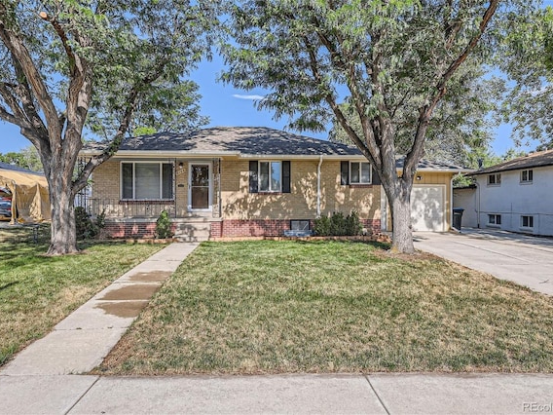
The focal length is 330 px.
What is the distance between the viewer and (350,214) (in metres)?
13.5

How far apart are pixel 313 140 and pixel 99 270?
1044 cm

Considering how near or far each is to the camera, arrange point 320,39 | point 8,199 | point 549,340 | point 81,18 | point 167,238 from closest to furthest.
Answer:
point 549,340 → point 81,18 → point 320,39 → point 167,238 → point 8,199

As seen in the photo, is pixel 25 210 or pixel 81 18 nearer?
pixel 81 18

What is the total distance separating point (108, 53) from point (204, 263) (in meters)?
5.44

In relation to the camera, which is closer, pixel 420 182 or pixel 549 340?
pixel 549 340

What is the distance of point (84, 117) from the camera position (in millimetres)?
9139

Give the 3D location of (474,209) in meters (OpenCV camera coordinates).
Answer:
(11.80, 0.15, 19.94)

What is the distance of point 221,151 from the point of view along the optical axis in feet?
39.6

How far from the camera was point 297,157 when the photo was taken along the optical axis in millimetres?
12758

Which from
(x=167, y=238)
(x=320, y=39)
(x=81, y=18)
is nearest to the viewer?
(x=81, y=18)

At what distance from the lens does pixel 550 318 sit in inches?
175

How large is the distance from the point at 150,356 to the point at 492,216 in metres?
20.4

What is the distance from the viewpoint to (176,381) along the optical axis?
2.86 meters

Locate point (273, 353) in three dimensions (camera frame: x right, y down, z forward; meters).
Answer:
(-0.04, 1.47, 3.37)

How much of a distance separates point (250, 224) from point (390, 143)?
20.9ft

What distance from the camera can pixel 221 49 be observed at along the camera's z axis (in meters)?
8.57

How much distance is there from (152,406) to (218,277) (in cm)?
398

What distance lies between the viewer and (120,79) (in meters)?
9.12

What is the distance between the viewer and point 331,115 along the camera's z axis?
10344 mm

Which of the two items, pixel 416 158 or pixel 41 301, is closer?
pixel 41 301

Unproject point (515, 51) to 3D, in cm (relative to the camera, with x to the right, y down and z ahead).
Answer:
(561, -367, 787)

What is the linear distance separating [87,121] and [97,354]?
34.0ft
